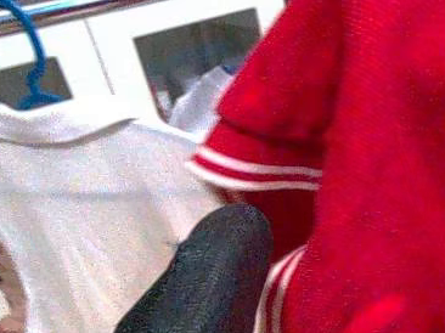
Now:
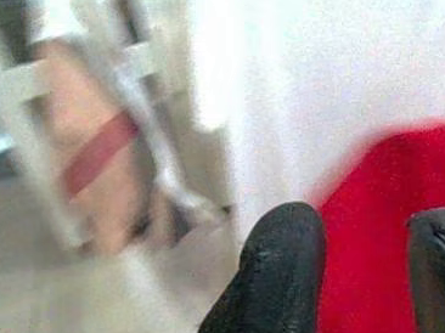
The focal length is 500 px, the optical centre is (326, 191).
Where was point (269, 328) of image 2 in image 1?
on the gripper
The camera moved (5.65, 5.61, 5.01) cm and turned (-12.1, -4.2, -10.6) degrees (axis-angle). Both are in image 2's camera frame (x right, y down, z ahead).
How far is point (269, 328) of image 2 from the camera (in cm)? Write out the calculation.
In image 1: it moves with the camera, so can't triangulate
Depth by eye ≈ 6.3 cm
